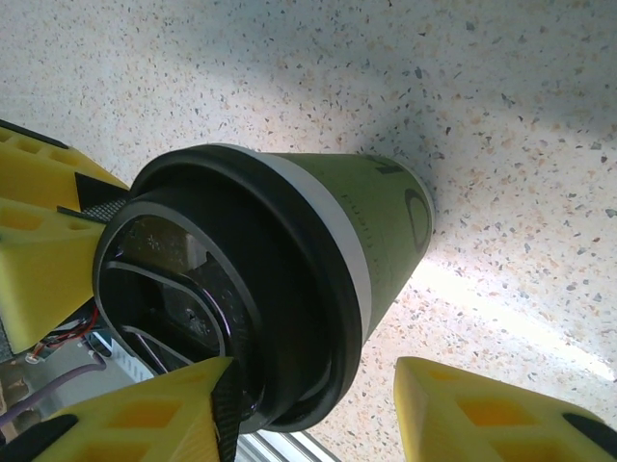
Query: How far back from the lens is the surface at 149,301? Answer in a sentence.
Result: Looking through the camera, the surface at 149,301 is about 11.8 centimetres away.
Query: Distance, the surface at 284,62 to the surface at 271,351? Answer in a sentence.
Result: As the crow flies, the surface at 284,62 to the surface at 271,351 is 17.6 centimetres.
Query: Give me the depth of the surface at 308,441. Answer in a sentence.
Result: In camera coordinates, the surface at 308,441 has a depth of 28.3 centimetres.
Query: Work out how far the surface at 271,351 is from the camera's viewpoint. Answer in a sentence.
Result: From where the picture was taken, the surface at 271,351 is about 8.4 centimetres away.
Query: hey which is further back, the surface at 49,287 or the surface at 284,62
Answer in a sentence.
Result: Seen from the camera, of the surface at 49,287 and the surface at 284,62 the further one is the surface at 284,62.
